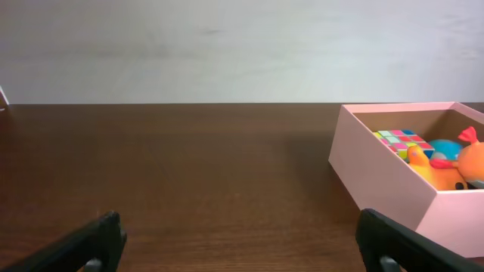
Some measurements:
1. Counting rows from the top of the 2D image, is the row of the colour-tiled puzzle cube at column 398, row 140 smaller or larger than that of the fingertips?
Smaller
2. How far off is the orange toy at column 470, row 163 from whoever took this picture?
0.270 m
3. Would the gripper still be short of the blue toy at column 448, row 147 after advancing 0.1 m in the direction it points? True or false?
True
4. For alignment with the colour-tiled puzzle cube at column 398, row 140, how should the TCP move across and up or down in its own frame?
0.236 m to the right, then 0.094 m down
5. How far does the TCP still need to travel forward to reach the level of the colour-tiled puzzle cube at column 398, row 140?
0.257 m
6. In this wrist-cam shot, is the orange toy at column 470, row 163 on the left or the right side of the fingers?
Right
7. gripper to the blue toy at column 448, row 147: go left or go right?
Right
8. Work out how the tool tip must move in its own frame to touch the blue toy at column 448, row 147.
0.293 m to the right, then 0.094 m down, then 0.234 m forward
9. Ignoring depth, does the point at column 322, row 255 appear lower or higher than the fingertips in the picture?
Lower
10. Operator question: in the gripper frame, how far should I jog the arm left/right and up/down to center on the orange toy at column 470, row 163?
0.253 m to the right, then 0.073 m down
